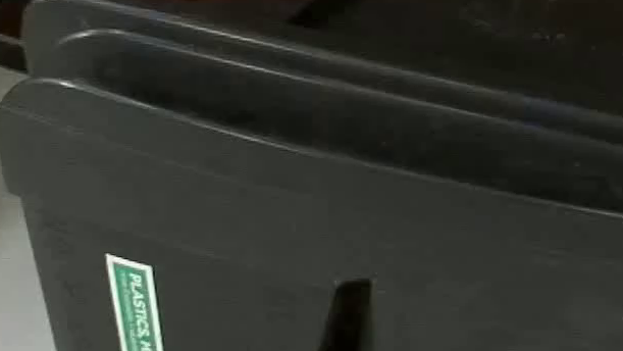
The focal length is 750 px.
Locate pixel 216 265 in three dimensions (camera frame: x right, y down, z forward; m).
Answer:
(-0.054, 0.053, 0.451)

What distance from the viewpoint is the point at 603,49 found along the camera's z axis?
52.6 centimetres

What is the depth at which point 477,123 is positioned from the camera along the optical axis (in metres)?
0.38

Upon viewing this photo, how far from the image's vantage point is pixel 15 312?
1004 millimetres

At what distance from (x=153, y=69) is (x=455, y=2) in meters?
0.25

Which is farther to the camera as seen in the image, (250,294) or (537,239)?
(250,294)

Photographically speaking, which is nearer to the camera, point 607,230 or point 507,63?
point 607,230

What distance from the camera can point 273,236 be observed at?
0.40 m

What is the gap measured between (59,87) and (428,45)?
0.22 meters

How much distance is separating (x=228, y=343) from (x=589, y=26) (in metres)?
0.36

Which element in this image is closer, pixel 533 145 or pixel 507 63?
pixel 533 145

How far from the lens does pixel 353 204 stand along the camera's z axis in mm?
372

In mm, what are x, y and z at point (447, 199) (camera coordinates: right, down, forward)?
(65, 11, 356)

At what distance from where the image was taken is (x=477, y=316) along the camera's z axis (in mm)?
395

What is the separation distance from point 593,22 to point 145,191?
370 mm

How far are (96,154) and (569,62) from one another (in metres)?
0.31

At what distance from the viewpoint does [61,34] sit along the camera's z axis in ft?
1.51

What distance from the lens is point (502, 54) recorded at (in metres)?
0.49

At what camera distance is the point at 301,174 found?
14.78 inches

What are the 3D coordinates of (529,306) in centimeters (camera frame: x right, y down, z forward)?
(11.4, 6.9, 37.7)

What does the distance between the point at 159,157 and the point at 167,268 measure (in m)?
0.09
